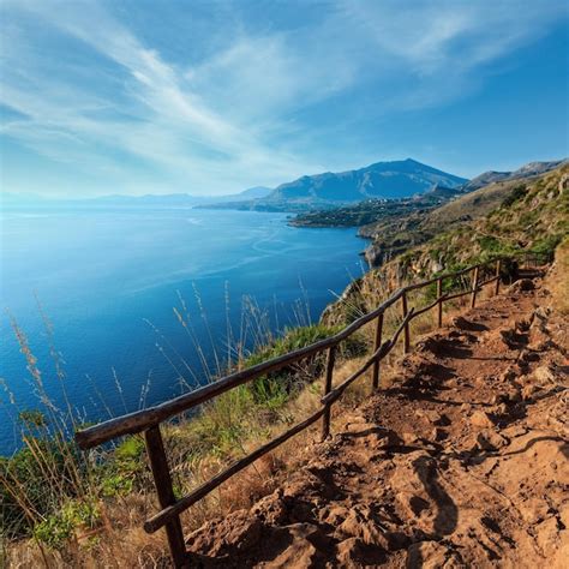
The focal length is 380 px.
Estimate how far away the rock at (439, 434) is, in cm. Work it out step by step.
Edge pixels: (430, 434), (448, 434)
True span: about 16.7 cm
Span in pixels = 448 - 430 = 18 px
Distance = focal length * true span / span in pixels = 380 * 16.7 / 18 = 352.6 cm
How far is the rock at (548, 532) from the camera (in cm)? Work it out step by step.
Edge pixels: (550, 517), (550, 552)
True span: about 19.4 cm
Span in pixels = 552 - 517 = 35 px
Distance = focal length * true span / span in pixels = 380 * 19.4 / 35 = 210.6 cm
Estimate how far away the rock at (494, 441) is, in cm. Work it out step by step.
Edge pixels: (475, 440), (508, 440)
True span: about 27.4 cm
Span in pixels = 508 - 475 = 33 px
Distance = focal length * true span / span in pixels = 380 * 27.4 / 33 = 315.5 cm
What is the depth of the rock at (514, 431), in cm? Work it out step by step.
Edge pixels: (502, 434), (526, 427)
True span: about 21.1 cm
Span in pixels = sqrt((526 - 502)^2 + (434 - 427)^2) = 25 px
Distance = focal length * true span / span in pixels = 380 * 21.1 / 25 = 320.7 cm
